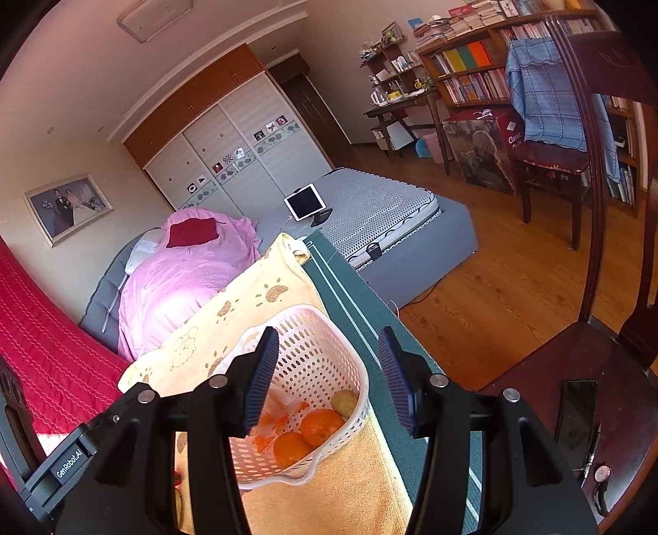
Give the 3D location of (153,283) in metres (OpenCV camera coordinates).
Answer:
(-0.980, 0.076, 1.198)

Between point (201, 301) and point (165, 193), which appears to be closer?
point (201, 301)

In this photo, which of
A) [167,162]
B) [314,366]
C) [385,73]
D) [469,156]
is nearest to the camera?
[314,366]

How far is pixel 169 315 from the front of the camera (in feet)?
3.386

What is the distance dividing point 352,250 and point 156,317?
100.7 cm

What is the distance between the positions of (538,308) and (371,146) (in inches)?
166.31

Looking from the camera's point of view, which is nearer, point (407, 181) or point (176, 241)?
point (176, 241)

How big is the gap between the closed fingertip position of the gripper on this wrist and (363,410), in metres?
0.069

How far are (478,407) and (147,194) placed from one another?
4.036 m

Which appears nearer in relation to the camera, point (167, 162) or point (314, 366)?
point (314, 366)

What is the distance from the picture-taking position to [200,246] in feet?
4.910

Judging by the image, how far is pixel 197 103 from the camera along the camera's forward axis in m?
2.782

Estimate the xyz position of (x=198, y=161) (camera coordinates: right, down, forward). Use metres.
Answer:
(-1.913, -1.629, 3.216)

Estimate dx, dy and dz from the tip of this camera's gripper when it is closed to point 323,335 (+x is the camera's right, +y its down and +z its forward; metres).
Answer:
(-0.004, 0.034, 0.137)

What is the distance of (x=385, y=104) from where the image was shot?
2120mm

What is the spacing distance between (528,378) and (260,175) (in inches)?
151.37

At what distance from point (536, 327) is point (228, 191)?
3896 millimetres

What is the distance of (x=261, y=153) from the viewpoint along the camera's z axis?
3.393 metres

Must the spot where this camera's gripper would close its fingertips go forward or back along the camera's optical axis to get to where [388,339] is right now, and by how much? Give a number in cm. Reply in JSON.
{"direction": "back", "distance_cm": 2.4}

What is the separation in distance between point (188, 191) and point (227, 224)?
193.5cm

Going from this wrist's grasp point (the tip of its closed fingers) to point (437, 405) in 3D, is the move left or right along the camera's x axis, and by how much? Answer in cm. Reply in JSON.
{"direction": "right", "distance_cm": 3.5}

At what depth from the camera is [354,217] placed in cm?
133.3

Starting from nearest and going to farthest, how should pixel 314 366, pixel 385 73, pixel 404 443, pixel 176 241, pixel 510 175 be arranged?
pixel 404 443 < pixel 314 366 < pixel 510 175 < pixel 176 241 < pixel 385 73

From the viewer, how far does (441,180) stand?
194.3 centimetres

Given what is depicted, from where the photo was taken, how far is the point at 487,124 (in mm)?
1097

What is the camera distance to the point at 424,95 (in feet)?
5.340

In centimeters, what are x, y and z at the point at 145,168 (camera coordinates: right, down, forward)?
(-283.9, -158.6, 300.0)
